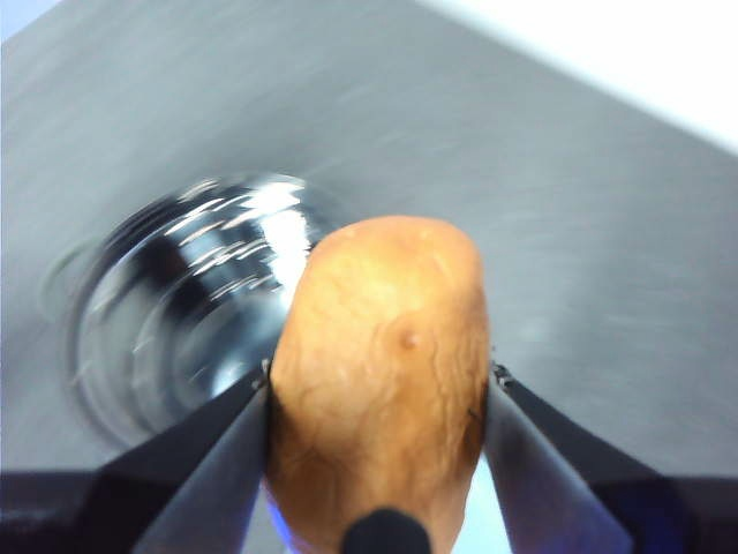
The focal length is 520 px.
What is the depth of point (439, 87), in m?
0.661
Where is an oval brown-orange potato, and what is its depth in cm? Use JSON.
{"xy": [383, 354], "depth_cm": 10.5}
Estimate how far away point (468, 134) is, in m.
0.630
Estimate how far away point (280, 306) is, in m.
0.511
